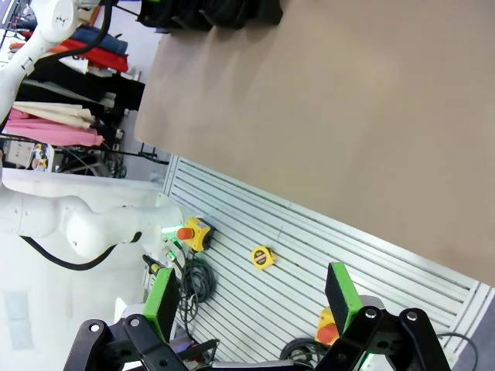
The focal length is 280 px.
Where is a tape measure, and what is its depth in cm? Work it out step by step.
Position in the image: (264, 258)
Endpoints: (257, 247), (267, 266)
Apparent size = √((267 − 257)² + (266 − 247)²) = 21 px
Real size ≈ 5.7 cm
Distance = focal length × real size ÷ apparent size = 280 × 5.7 ÷ 21 = 76.0 cm
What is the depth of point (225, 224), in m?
0.825
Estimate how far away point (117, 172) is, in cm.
289.1
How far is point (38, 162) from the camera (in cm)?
272.5
